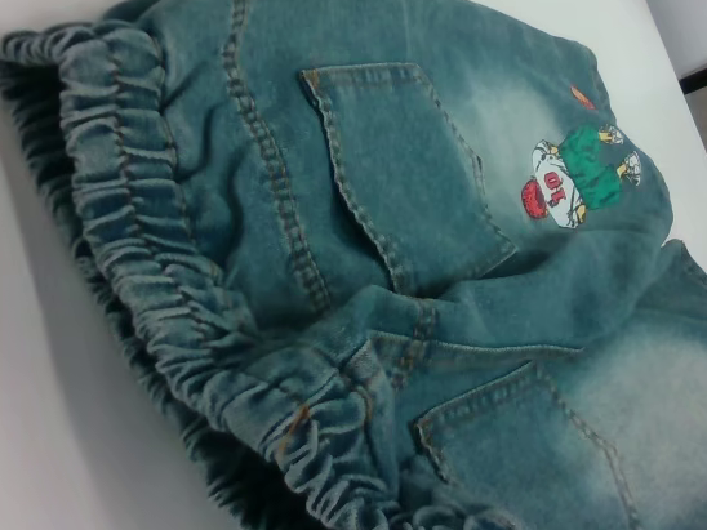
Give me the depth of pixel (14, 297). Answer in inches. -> Roughly 8.5 inches.
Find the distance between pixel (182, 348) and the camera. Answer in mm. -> Roughly 223 millimeters.
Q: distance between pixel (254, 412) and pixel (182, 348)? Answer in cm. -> Roughly 2.8 centimeters.
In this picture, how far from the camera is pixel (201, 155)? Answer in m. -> Roughly 0.262 meters.
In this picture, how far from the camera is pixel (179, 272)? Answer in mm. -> Roughly 233 millimeters.
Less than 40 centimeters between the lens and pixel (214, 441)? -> Yes.
